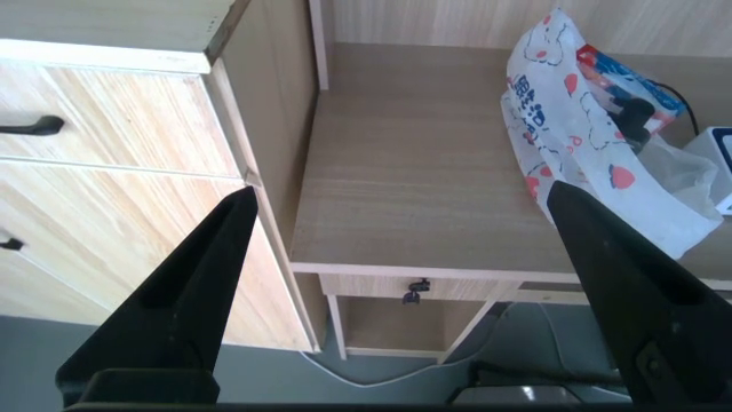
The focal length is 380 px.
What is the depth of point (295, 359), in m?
1.06
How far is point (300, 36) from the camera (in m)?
0.52
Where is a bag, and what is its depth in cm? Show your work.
Position in the image: (583, 126)
Edges: (508, 67), (688, 249)
Size in pixels = √((688 - 508)² + (249 - 67)²) = 256 px
True size ≈ 32.7 cm
Depth = focal length × true size / size in pixels = 380 × 32.7 / 256 = 48.5 cm
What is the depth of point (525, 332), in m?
1.10
